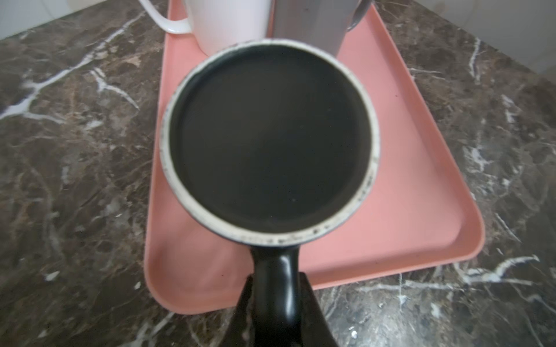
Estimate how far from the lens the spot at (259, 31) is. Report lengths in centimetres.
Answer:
Approximately 20.2 centimetres.
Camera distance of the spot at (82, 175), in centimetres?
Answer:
Close to 15.9 centimetres.
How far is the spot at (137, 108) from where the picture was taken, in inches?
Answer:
It's roughly 7.4 inches from the lens.
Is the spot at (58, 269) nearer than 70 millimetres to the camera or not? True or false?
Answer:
False.
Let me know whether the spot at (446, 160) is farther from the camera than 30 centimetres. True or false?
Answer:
False.
